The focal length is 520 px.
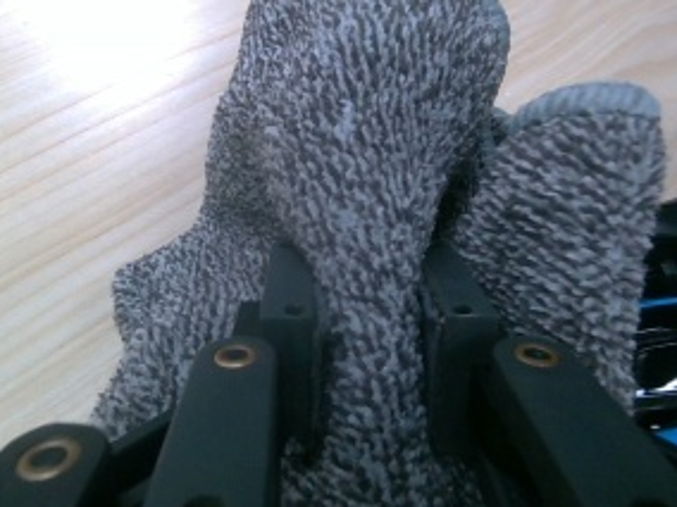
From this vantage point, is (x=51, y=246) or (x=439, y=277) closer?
(x=439, y=277)

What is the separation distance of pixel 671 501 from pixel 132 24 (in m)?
0.216

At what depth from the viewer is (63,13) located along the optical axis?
19.6 centimetres

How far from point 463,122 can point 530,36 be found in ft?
0.482

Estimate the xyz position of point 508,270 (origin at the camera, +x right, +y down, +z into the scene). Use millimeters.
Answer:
(30, 3, 95)

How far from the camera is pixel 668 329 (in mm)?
119

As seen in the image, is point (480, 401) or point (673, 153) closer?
point (480, 401)

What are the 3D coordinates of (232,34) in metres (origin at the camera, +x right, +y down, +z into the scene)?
(-0.042, -0.086, 0.198)

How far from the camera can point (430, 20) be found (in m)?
0.088

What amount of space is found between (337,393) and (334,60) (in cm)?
5.4

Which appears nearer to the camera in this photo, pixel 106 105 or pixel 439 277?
pixel 439 277

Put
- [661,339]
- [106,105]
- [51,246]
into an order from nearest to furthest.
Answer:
[661,339] < [51,246] < [106,105]

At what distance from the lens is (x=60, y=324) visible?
5.29 inches

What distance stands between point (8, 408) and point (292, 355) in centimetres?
9.3

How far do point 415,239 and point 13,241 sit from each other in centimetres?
12.4

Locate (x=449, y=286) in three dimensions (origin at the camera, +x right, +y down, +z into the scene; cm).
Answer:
(1.7, 0.5, 8.0)

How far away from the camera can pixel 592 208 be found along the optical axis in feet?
0.293

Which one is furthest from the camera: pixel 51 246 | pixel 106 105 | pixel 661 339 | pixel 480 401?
pixel 106 105

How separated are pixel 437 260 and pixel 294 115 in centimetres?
3.5

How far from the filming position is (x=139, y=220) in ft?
0.501

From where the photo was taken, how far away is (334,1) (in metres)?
0.090

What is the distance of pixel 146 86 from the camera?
180 millimetres

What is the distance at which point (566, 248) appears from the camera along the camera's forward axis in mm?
90
